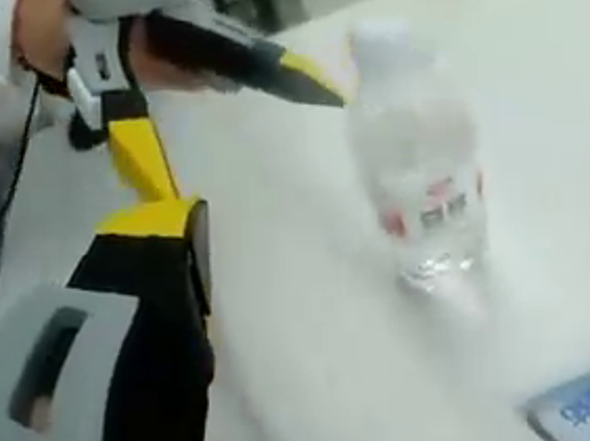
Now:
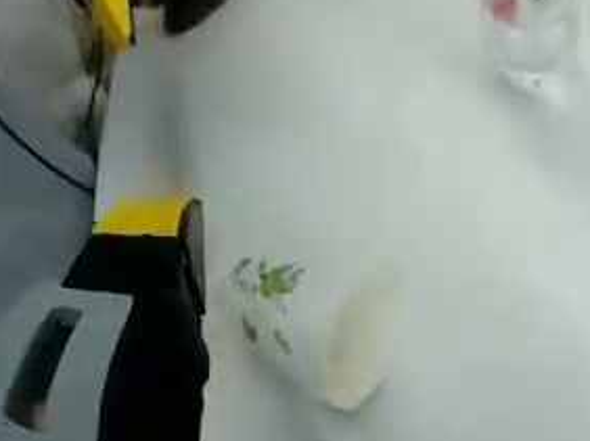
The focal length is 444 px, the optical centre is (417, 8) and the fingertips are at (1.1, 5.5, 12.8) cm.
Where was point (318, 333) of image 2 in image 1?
out of view
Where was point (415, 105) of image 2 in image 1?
[309, 305]
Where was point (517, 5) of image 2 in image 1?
[407, 229]
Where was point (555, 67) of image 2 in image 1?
[460, 268]
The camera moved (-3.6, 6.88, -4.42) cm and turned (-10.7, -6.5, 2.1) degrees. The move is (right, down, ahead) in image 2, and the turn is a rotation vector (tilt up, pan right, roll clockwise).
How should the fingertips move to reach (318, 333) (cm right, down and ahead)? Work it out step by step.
In image 1: out of view, so can't triangulate
Depth ≈ 13.4 cm
Right of the camera ≈ -3.8 cm
Down from the camera ≈ 12.6 cm
Offset = (right, down, depth) − fingertips = (-3.8, 12.6, 13.4) − (1.1, 5.5, 12.8) = (-4.9, 7.1, 0.6) cm
Between the fingers? no
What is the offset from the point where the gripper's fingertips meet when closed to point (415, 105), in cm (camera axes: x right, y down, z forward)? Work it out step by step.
In image 1: (309, 305)
Lens distortion: too large to triangulate
Depth ≈ 31.7 cm
Right of the camera ≈ -0.2 cm
Down from the camera ≈ 7.1 cm
Offset = (right, down, depth) − fingertips = (-0.2, 7.1, 31.7) − (1.1, 5.5, 12.8) = (-1.3, 1.6, 18.9) cm
Between the fingers? no
